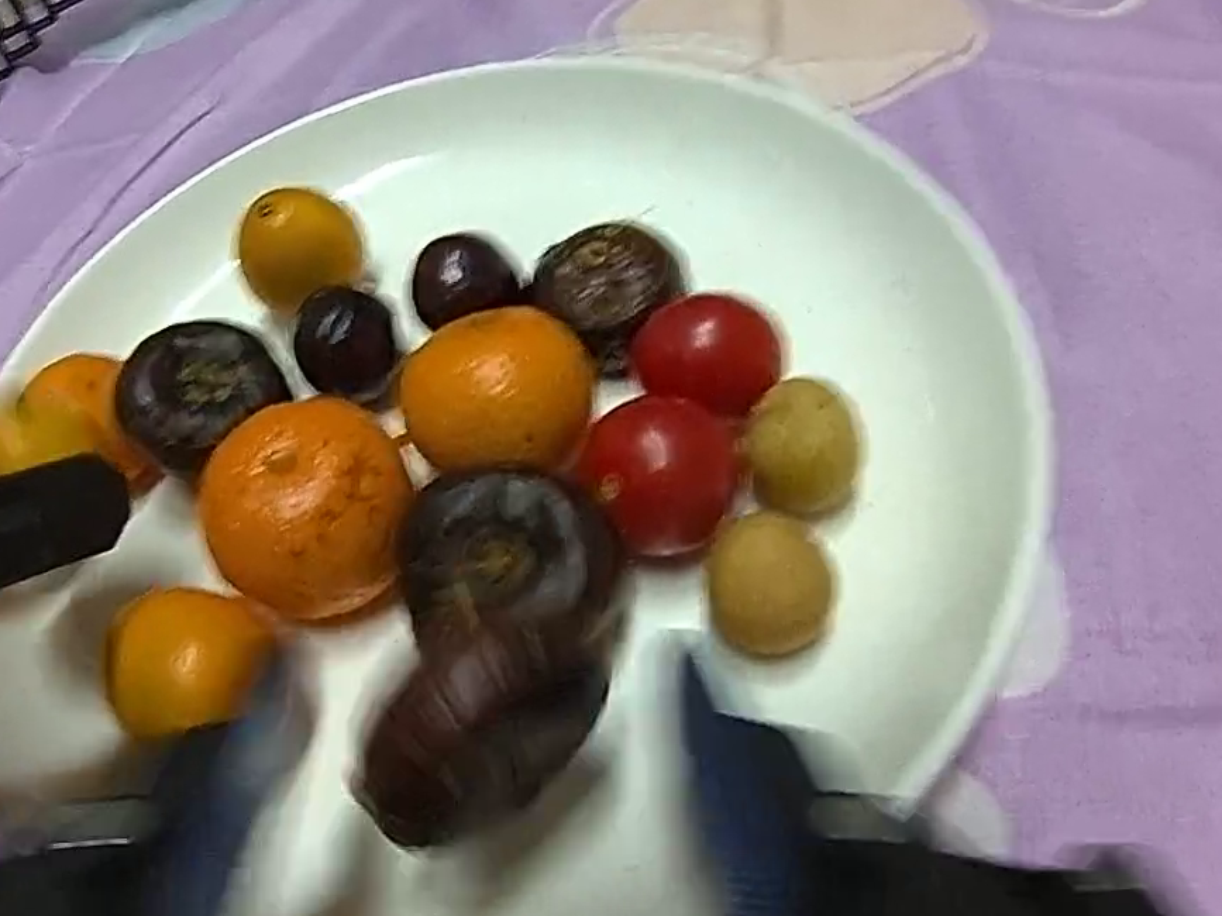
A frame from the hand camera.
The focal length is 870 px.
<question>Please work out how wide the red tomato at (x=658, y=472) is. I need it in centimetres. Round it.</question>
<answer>about 3 centimetres</answer>
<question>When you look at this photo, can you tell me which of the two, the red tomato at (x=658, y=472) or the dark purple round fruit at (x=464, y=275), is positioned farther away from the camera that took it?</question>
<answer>the dark purple round fruit</answer>
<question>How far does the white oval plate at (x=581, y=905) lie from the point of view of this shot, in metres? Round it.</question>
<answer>about 0.12 metres</answer>
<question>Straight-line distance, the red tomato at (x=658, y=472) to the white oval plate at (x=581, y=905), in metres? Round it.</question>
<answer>about 0.08 metres</answer>
